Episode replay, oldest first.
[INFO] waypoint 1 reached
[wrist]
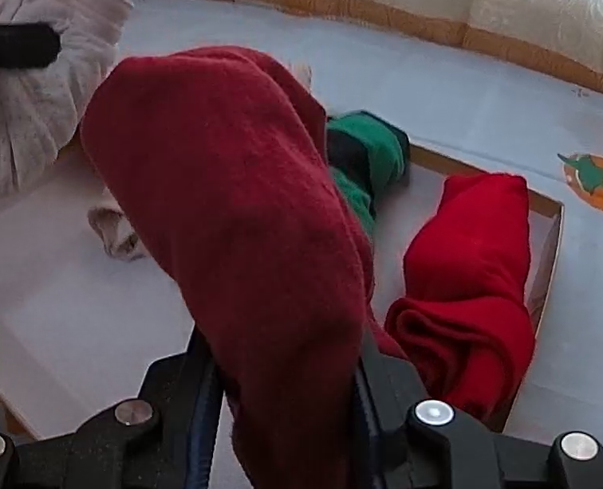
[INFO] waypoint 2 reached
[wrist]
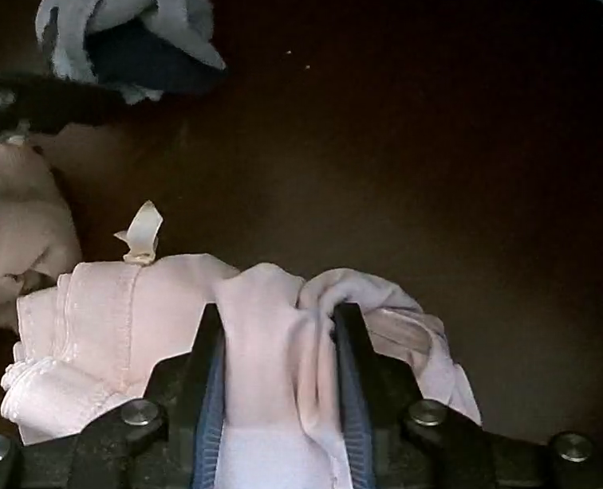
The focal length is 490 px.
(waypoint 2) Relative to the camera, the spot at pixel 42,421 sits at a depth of 4.6 inches.
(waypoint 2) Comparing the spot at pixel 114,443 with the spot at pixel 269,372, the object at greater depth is the spot at pixel 269,372.
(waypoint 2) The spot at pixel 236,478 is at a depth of 4.2 inches.
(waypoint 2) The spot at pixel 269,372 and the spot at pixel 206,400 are 1.0 inches apart.
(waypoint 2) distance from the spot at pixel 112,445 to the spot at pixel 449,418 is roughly 2.3 inches
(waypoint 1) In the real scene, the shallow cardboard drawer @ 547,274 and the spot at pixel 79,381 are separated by 8.3 inches, point to point.
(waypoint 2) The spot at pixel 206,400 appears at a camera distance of 3.5 inches.
